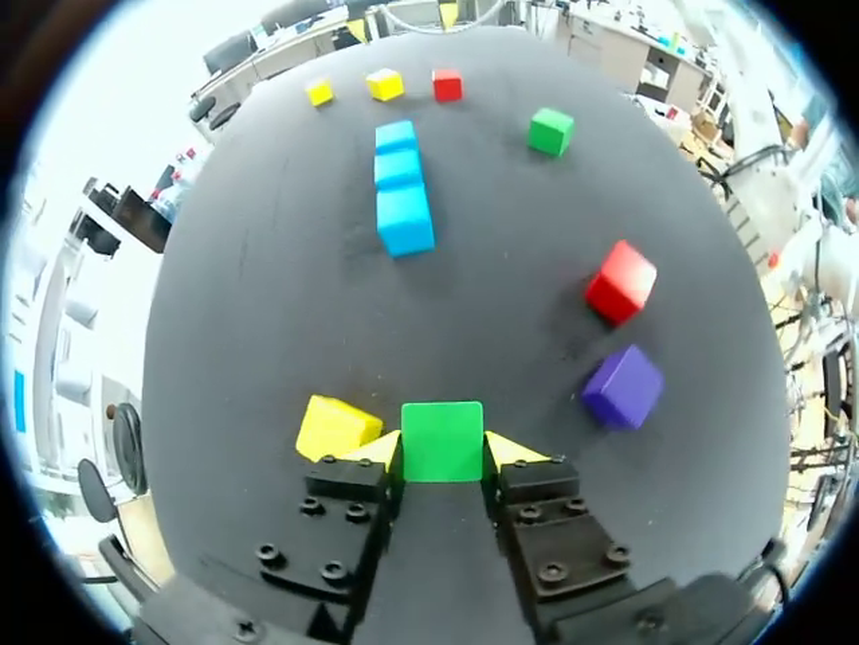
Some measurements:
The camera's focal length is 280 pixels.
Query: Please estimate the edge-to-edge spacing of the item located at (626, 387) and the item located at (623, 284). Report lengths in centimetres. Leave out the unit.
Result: 2
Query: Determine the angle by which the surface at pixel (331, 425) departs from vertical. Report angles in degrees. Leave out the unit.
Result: 87
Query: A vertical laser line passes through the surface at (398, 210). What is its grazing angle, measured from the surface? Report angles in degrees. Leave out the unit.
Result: 90
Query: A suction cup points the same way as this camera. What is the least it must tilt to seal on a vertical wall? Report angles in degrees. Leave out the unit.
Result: 70
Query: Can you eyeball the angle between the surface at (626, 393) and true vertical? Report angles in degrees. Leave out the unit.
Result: 90
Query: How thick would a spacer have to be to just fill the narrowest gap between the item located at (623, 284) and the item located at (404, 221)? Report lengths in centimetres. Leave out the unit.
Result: 9
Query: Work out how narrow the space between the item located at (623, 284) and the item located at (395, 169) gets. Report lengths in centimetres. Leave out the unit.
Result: 12
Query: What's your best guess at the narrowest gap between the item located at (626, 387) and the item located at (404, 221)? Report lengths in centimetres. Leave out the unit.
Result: 12
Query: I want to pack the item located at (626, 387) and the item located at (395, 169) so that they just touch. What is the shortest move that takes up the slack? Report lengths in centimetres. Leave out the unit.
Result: 15
